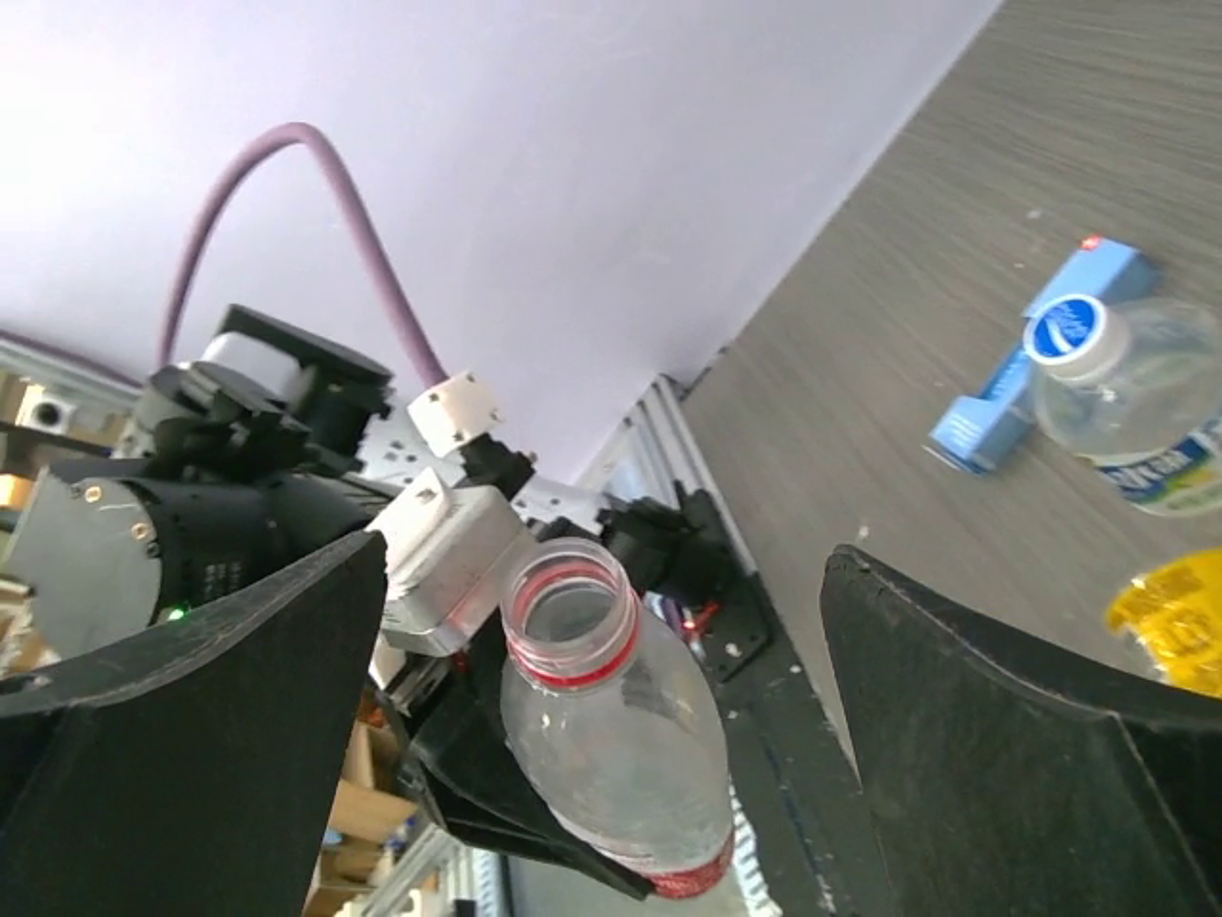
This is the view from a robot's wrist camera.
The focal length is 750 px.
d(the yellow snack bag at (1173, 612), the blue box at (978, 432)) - 7.2 in
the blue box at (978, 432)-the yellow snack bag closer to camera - the yellow snack bag
